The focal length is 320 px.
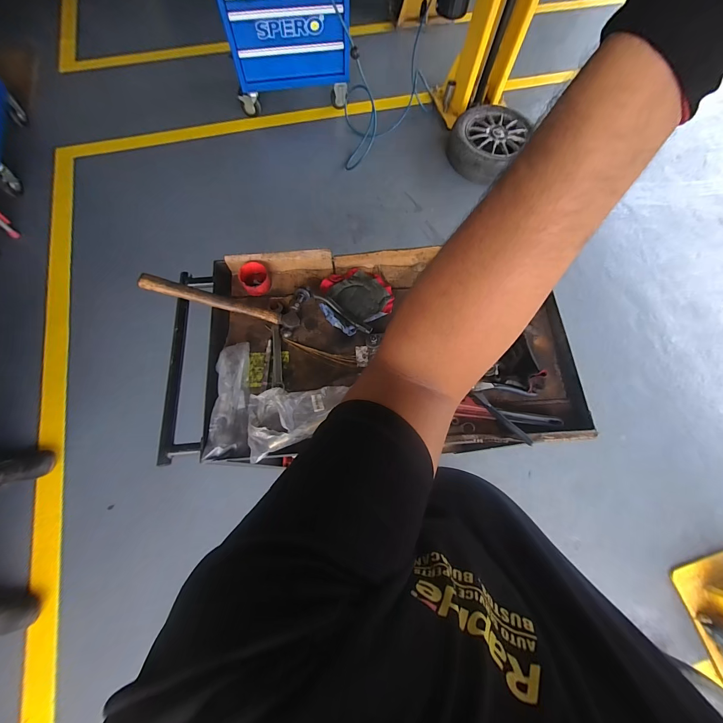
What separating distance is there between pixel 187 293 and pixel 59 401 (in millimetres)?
1557

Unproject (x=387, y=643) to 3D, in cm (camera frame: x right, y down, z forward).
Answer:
(1.2, 13.0, 14.7)

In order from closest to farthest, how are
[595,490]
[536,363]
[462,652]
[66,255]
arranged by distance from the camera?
[462,652], [536,363], [595,490], [66,255]

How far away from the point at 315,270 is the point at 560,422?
0.667 metres

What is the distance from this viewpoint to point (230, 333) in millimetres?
737

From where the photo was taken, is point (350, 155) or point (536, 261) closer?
point (536, 261)

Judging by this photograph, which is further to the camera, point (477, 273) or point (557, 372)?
point (557, 372)

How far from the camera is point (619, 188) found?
0.586 ft

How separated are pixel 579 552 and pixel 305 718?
1.810 metres

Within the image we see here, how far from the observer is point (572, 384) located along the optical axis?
2.352 ft

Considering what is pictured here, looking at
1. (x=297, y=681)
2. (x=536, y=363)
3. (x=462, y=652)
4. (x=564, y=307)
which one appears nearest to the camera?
(x=297, y=681)

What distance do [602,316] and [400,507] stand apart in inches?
78.18

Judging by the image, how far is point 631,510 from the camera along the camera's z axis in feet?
4.851

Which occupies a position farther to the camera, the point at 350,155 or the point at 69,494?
the point at 350,155

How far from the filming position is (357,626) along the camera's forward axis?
5.80 inches

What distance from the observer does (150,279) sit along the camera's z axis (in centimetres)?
68.7

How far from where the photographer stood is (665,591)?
143.0 cm

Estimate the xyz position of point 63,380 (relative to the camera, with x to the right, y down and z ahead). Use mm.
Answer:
(-1603, 101, 1709)

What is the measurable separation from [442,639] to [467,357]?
167mm

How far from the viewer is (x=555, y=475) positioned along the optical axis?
1500 mm

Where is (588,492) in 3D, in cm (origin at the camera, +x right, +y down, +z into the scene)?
(106.6, 61.7, 149.4)

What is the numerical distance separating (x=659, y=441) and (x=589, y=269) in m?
0.964

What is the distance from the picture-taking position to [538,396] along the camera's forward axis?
72.8 centimetres
